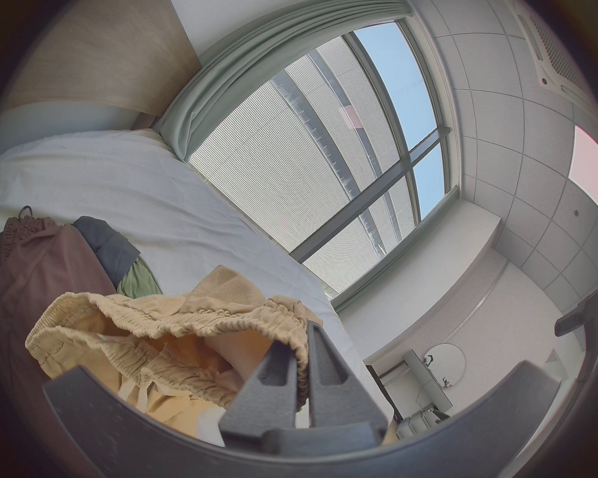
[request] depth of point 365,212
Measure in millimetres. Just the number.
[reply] 1638
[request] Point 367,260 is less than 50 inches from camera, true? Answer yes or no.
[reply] No.
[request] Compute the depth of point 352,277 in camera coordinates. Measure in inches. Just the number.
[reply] 84.1
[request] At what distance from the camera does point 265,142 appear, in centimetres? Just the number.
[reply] 104.4
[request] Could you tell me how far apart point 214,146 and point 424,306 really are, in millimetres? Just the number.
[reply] 2656
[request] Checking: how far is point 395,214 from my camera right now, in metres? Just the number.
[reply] 1.863
